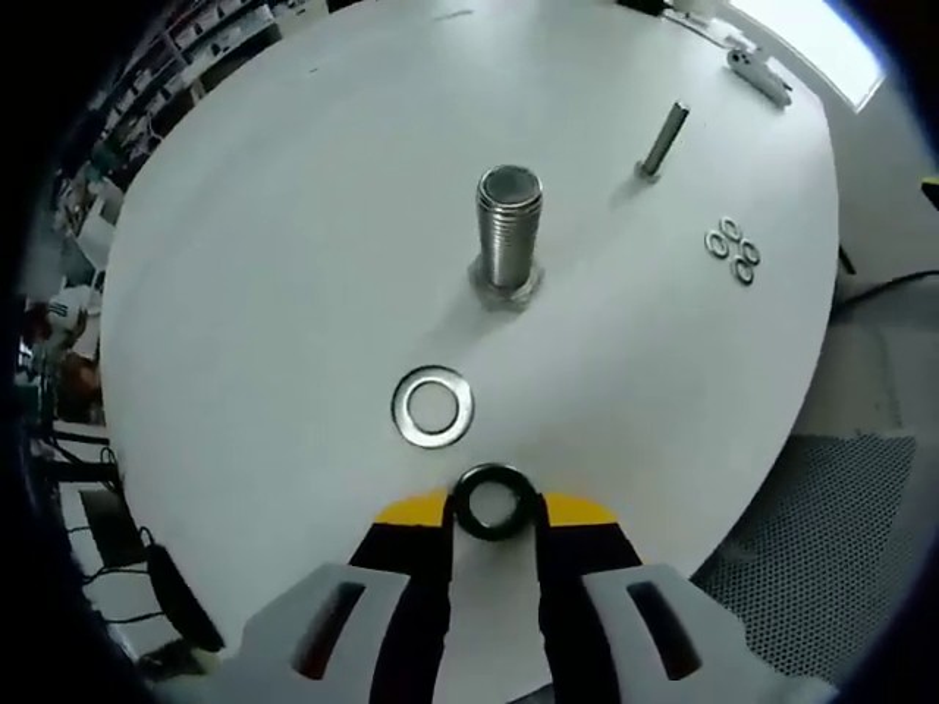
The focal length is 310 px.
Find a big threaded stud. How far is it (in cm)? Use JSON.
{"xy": [509, 223], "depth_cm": 8.1}
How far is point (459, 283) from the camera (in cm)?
14.3
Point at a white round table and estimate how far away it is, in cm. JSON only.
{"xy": [263, 292], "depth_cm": 14.9}
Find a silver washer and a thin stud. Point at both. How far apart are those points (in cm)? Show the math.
Silver washer: pixel (399, 408), depth ≈ 13.3 cm
Thin stud: pixel (665, 140), depth ≈ 11.9 cm
Difference in the image plane ≈ 19.8 cm
Depth difference = 13.3 − 11.9 = 1.4 cm
Total distance = √(difference in the image plane² + depth difference²) = √(19.8² + 1.4²) = 19.8 cm
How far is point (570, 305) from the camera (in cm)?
14.0
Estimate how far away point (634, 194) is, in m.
0.151
